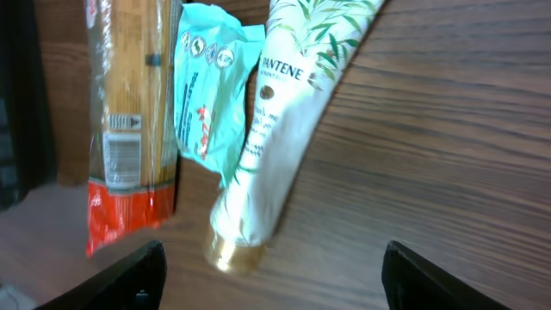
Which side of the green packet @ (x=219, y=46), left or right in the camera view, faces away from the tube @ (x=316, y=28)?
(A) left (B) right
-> A
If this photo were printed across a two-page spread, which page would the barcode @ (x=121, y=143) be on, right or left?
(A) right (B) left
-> B
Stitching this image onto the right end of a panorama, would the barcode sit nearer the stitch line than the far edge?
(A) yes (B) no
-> A
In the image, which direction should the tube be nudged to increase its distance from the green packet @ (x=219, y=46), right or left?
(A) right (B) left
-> A
